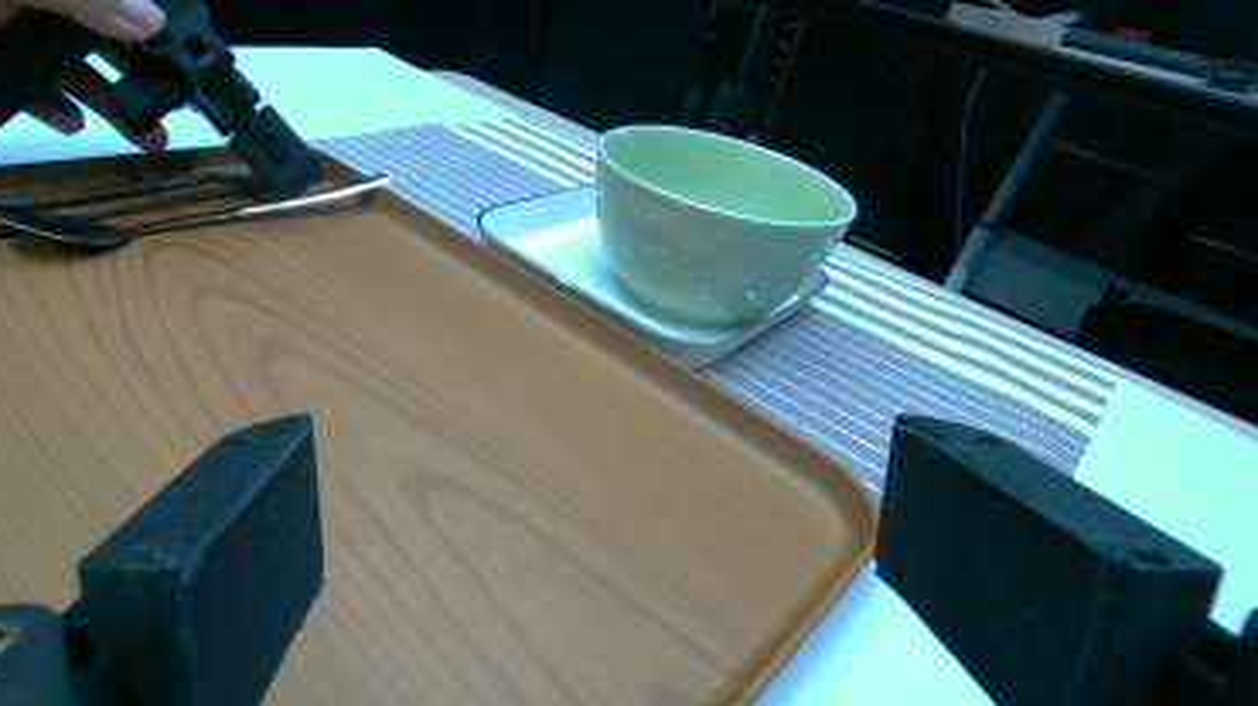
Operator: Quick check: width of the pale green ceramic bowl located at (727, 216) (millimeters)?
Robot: approximately 100 millimeters
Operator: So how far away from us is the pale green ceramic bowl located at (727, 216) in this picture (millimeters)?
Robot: approximately 296 millimeters
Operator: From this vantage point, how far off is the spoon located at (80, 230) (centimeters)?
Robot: approximately 30.9 centimeters
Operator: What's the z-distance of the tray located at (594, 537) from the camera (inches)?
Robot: approximately 8.9 inches
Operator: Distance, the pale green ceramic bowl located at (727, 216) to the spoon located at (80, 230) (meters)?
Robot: approximately 0.269 meters
